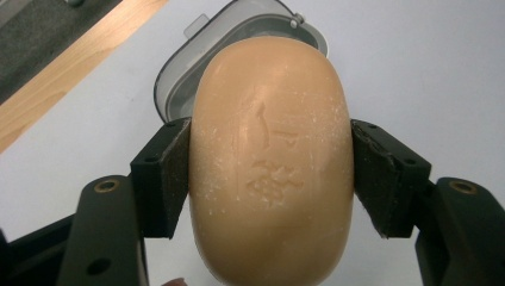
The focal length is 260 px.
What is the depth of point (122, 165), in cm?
21.9
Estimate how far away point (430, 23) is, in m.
0.235
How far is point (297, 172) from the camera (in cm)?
7.6
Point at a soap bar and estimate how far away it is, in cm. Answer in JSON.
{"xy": [270, 144], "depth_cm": 7.6}
